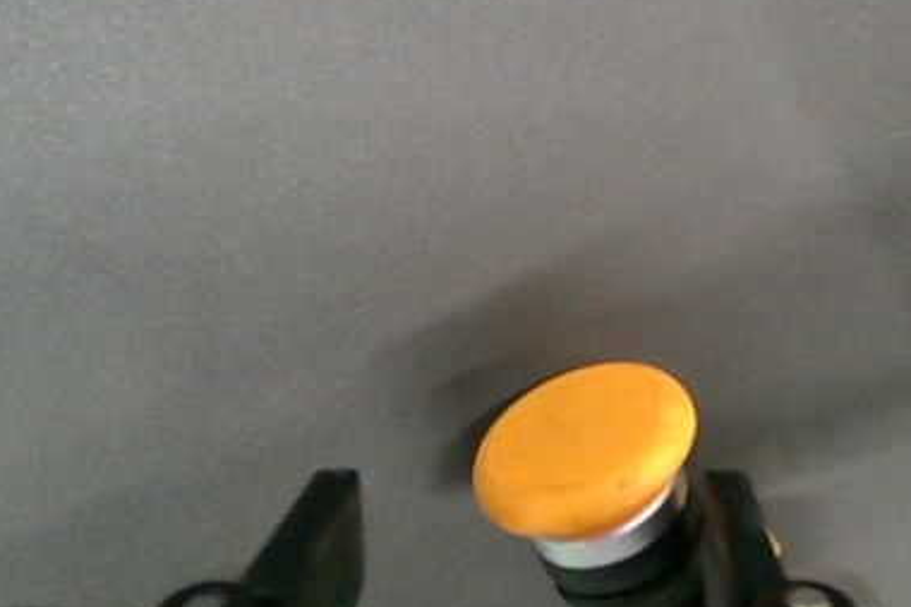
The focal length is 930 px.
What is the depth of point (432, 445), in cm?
17.6
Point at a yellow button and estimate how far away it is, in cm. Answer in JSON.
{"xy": [590, 447], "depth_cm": 15.1}
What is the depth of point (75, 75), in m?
0.151
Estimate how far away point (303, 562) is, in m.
0.128
